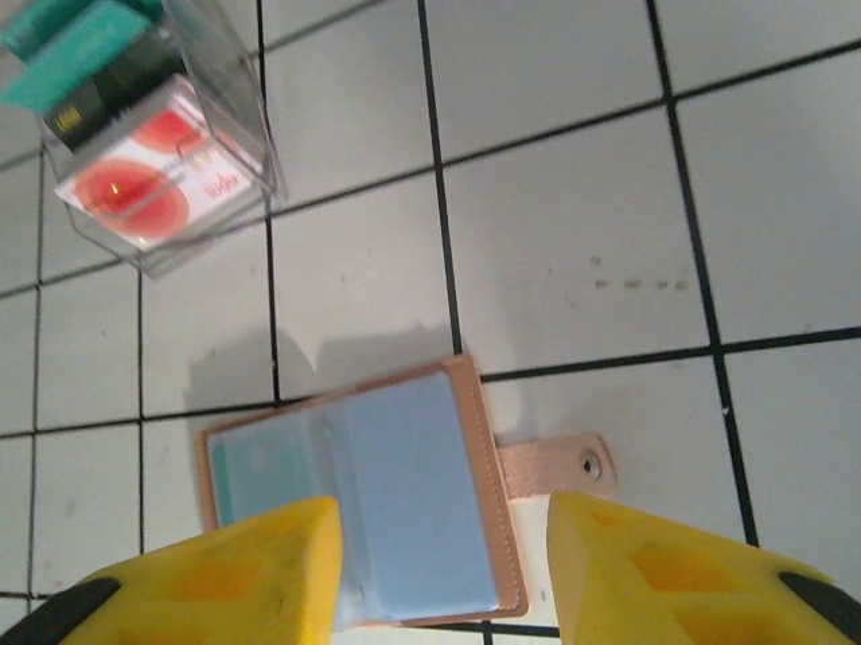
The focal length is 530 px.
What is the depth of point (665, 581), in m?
0.070
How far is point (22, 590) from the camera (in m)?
0.331
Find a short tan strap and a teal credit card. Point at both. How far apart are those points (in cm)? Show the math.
Short tan strap: at (542, 466), depth: about 21.0 cm
Teal credit card: at (105, 26), depth: about 24.3 cm
Difference in the image plane: about 27.5 cm
Depth difference = 24.3 - 21.0 = 3.3 cm
Straight-line distance = sqrt(difference in the image plane^2 + depth difference^2) = sqrt(27.5^2 + 3.3^2) = 27.7 cm
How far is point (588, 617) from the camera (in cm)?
7.0
